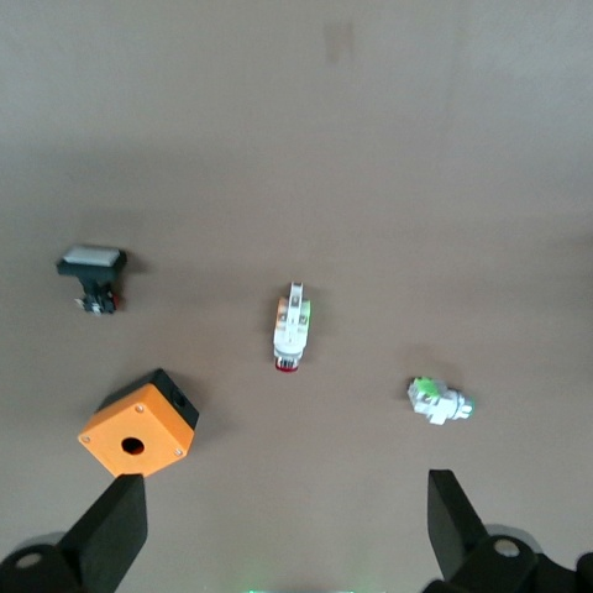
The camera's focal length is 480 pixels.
From the camera's view, the black-bodied button @ (x=92, y=264) is on which side of the red button @ (x=289, y=326): right or left? Answer in JSON.
Answer: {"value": "left"}
If the black-bodied button @ (x=92, y=264) drifted to the right in the image and the red button @ (x=289, y=326) didn't move, would the two get closer horizontally? Answer in JSON.
Answer: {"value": "yes"}
On a centred gripper, which side is a bumper pad against the orange box @ (x=137, y=426) least needed, left or right? Answer in JSON.
Answer: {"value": "right"}
